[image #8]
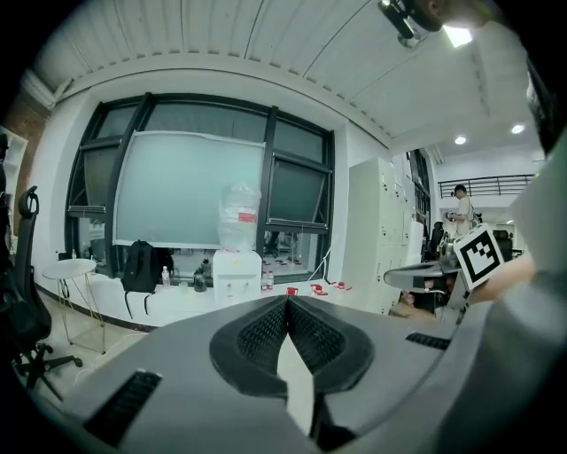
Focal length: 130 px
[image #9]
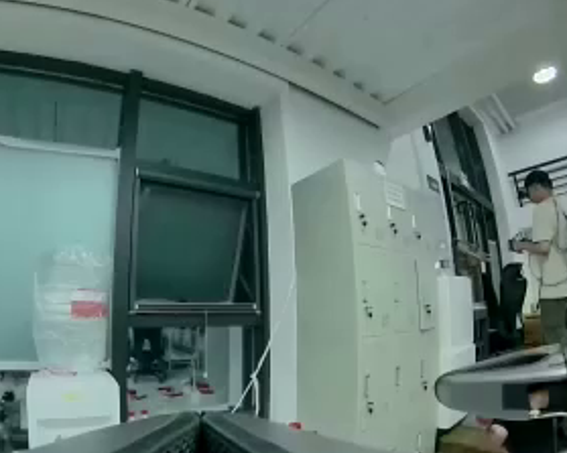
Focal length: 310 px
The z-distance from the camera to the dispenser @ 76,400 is 0.71 m.
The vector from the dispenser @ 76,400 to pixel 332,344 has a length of 1.19 m.
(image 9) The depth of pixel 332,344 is 1.51 m.
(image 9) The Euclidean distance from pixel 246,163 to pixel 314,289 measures 1.10 m.
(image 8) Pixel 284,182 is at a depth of 1.57 m.
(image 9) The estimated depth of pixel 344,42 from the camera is 2.15 m.
